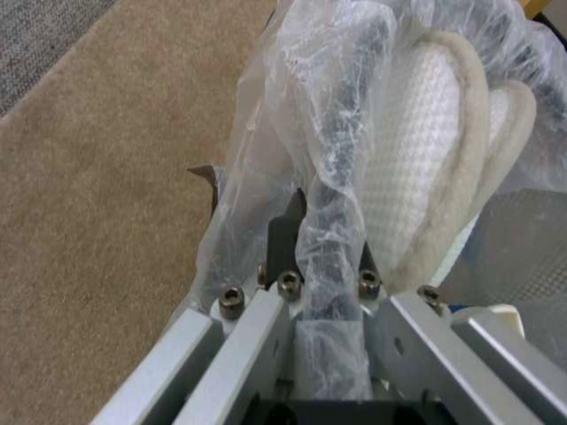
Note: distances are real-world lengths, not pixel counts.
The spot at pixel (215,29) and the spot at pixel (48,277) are 36 cm apart.
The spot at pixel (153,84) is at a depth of 41 cm.
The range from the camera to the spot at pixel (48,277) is 31 cm.
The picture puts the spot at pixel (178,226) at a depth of 38 cm.
